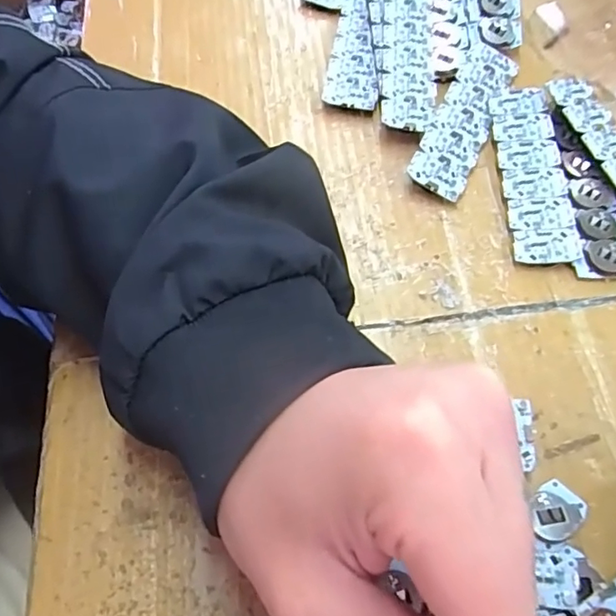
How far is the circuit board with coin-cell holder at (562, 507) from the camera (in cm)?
20.6
